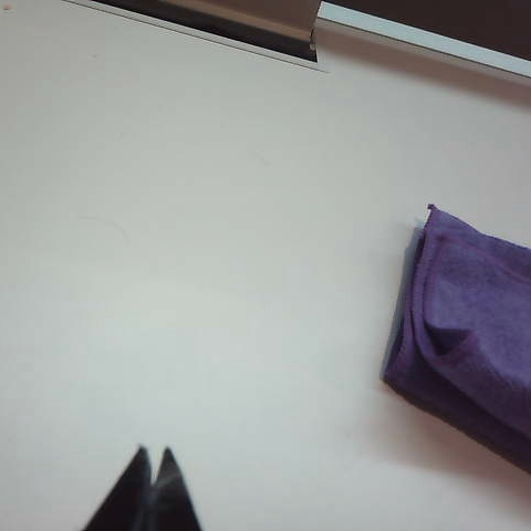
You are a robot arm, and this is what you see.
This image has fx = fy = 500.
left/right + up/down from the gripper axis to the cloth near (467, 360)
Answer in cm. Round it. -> right 12 centimeters / down 6 centimeters
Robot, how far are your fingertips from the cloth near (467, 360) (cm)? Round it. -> 17 centimeters
